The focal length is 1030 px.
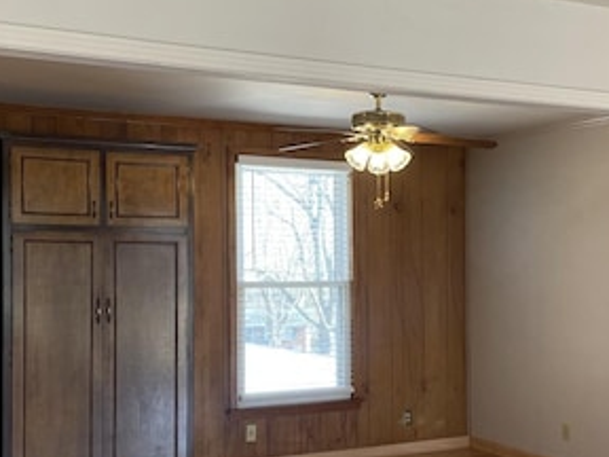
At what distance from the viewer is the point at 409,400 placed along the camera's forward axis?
7.70m

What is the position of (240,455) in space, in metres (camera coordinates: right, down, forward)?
(-0.44, 1.57, 7.08)

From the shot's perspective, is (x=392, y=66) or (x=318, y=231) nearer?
(x=392, y=66)

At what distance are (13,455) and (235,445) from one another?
176 centimetres

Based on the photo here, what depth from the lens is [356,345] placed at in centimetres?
752

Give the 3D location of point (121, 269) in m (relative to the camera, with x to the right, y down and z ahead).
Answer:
(-1.04, 0.24, 6.03)

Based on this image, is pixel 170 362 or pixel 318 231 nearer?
pixel 170 362

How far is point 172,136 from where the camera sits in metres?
6.93

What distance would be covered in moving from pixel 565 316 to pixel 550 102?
364 centimetres

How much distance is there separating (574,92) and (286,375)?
4.17 m

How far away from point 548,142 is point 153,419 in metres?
3.29

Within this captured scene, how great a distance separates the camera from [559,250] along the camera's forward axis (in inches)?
275

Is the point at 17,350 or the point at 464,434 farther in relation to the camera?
the point at 464,434

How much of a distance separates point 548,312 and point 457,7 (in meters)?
4.07

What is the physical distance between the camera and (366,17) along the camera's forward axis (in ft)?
10.7

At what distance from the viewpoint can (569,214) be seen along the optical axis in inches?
271

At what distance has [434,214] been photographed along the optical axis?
792cm

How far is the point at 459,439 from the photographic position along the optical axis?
7.91 m

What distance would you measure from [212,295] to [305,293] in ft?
2.34

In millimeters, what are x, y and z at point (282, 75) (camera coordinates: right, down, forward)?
(-63, -461, 3159)

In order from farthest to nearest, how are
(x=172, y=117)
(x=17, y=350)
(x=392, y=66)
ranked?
1. (x=172, y=117)
2. (x=17, y=350)
3. (x=392, y=66)

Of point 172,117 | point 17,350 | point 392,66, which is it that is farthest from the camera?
point 172,117

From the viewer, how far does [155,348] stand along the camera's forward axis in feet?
20.0
